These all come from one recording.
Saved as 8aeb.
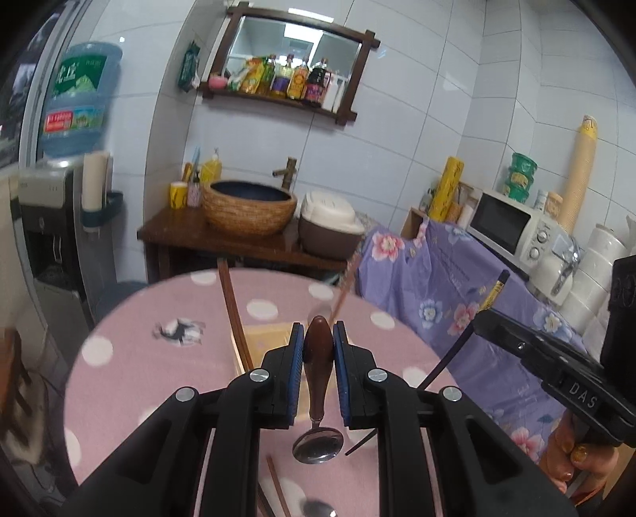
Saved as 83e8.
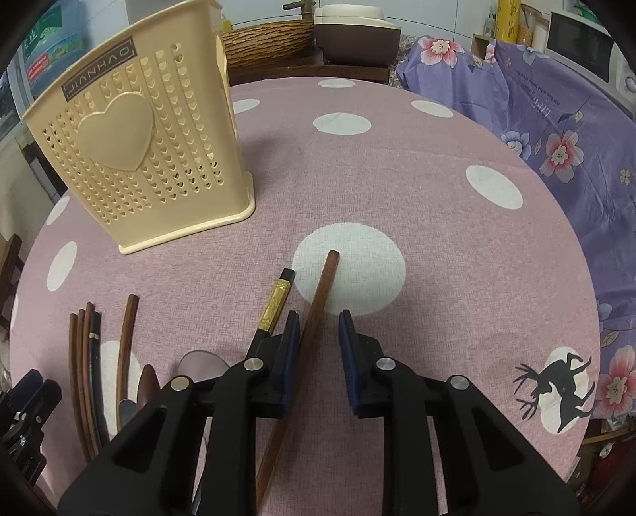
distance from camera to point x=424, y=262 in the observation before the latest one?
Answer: 100.4 centimeters
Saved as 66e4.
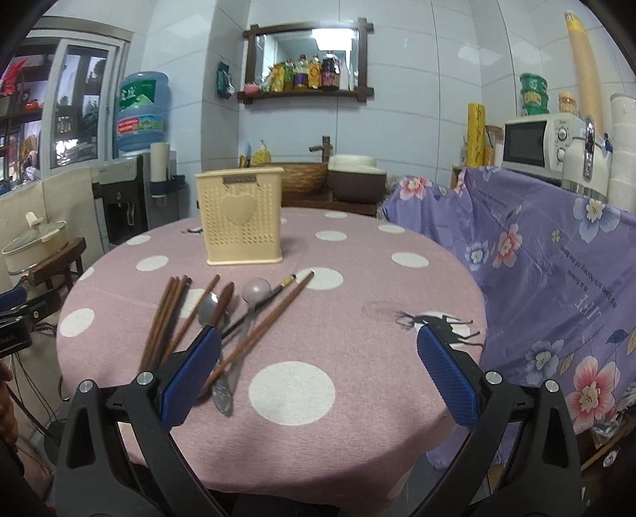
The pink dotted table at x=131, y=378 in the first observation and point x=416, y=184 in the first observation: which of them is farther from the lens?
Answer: Point x=416, y=184 in the first observation
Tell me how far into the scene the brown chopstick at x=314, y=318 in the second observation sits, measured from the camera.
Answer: 12.8 centimeters
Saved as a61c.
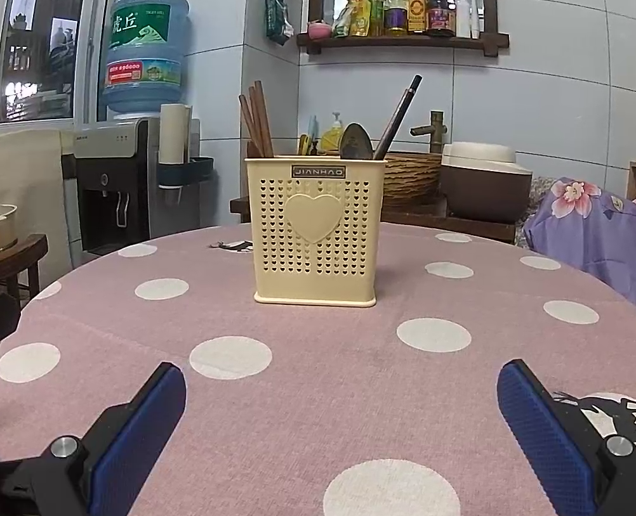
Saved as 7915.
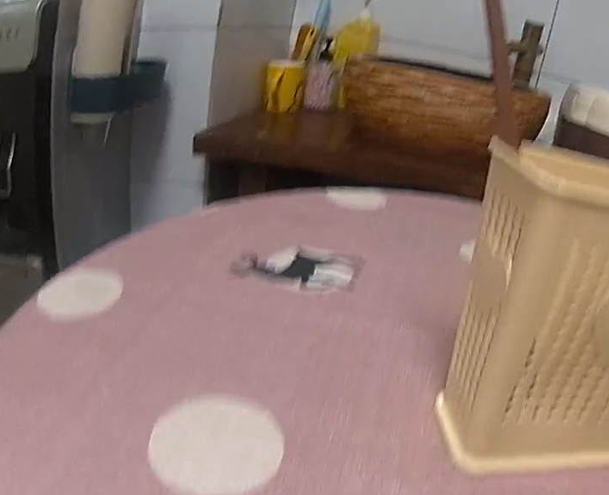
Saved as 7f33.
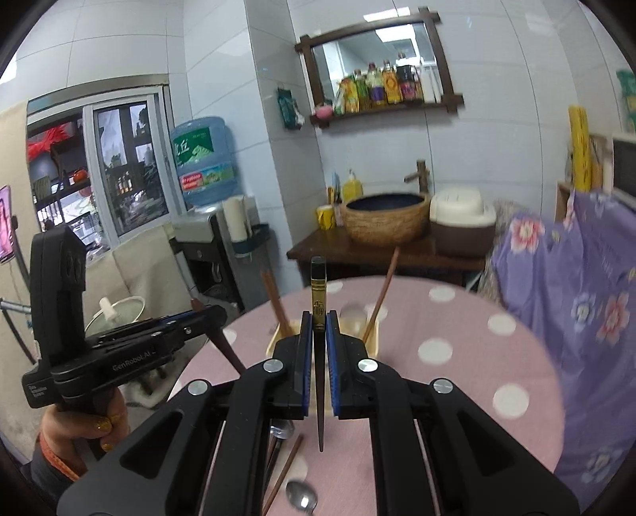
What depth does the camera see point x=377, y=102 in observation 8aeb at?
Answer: 101.5 centimeters
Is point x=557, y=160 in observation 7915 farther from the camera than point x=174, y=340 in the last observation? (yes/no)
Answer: Yes
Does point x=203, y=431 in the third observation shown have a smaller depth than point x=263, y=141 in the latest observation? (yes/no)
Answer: Yes
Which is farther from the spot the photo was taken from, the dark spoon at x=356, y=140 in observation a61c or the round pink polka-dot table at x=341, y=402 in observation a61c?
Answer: The dark spoon
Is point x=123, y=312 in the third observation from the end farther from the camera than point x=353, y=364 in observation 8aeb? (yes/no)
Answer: Yes
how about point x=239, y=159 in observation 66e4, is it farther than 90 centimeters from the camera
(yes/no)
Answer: Yes
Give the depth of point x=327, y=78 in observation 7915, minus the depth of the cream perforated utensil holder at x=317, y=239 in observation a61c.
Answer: 69.9 centimeters
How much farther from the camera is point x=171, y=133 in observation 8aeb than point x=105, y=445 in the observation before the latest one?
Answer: 51.1 centimeters
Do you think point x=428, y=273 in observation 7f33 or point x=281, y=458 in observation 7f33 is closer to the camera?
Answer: Point x=281, y=458 in observation 7f33
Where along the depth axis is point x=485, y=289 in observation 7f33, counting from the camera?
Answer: 68.2 centimeters
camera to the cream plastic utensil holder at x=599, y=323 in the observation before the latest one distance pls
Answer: 19.8 centimeters
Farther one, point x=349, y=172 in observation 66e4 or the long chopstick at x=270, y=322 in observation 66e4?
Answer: Point x=349, y=172 in observation 66e4
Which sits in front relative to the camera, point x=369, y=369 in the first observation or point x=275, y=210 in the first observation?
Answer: Point x=369, y=369 in the first observation
